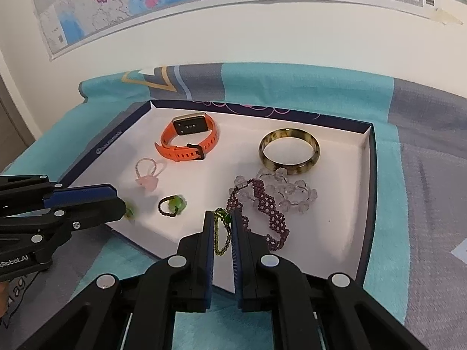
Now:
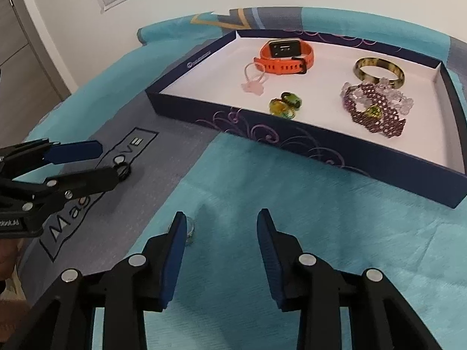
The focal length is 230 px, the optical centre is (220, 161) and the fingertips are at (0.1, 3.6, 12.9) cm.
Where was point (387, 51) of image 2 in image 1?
[303, 119]
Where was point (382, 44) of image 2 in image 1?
[297, 112]
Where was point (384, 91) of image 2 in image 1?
[281, 183]
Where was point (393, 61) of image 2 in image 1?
[309, 131]
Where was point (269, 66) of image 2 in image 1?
[166, 154]
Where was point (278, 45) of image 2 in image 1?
[183, 123]
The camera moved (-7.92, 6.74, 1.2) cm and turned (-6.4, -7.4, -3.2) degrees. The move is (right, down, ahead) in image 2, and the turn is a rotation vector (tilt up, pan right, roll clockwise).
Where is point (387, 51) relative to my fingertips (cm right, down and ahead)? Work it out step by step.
Same point in image 1: (303, 119)
Lens distortion: too large to triangulate
Estimated depth ≈ 19.4 cm
Right of the camera ≈ 19.6 cm
Down from the camera ≈ -13.0 cm
From the fingertips = (right, down, depth) - fingertips = (19.6, -13.0, 19.4) - (0.1, 3.6, 12.9) = (19.5, -16.6, 6.5) cm
Between the fingers? no
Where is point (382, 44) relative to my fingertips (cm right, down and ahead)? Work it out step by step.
Same point in image 1: (297, 112)
Lens distortion: too large to triangulate
Estimated depth ≈ 19.4 cm
Right of the camera ≈ 19.0 cm
Down from the camera ≈ -13.7 cm
From the fingertips = (right, down, depth) - fingertips = (19.0, -13.7, 19.4) - (0.1, 3.6, 12.9) = (18.9, -17.3, 6.5) cm
Between the fingers? no
